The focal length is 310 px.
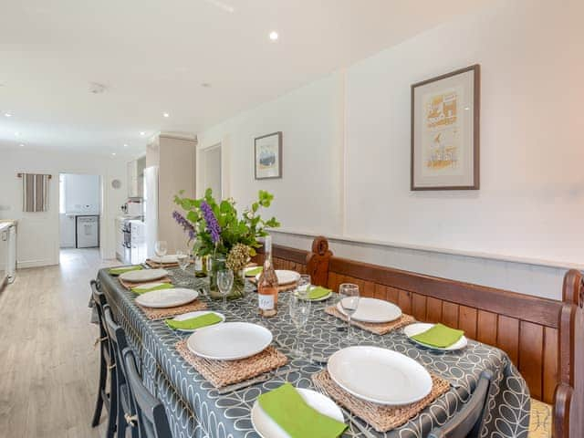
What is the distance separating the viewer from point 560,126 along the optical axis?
1.41 m

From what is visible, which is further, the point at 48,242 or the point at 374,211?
the point at 48,242

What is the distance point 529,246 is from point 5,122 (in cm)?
571

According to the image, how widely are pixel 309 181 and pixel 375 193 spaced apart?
72 centimetres

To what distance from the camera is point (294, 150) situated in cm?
294

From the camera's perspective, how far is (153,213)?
15.2 feet

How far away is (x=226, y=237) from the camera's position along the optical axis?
152cm

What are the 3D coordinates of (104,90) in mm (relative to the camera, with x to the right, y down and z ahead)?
(-1731, -1183, 2871)

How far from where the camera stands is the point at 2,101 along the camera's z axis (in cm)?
319

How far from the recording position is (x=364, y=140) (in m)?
2.30

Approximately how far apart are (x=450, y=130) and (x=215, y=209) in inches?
54.8

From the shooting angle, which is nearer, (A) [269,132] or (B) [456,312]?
(B) [456,312]

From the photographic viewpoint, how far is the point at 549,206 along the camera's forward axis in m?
1.45

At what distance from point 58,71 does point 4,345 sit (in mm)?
2395

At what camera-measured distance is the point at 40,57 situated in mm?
2211

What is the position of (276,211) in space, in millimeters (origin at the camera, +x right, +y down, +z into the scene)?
(-155, -80, 3197)

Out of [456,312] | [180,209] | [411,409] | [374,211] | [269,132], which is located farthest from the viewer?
[180,209]

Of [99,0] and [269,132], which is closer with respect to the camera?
[99,0]

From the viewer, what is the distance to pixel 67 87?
2793mm

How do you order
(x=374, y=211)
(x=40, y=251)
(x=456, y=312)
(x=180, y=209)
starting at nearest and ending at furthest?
(x=456, y=312), (x=374, y=211), (x=180, y=209), (x=40, y=251)

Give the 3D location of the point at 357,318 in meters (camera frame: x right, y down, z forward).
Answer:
(0.26, 0.39, 1.23)

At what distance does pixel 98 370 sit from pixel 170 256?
0.99 metres

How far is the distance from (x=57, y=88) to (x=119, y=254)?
197 inches
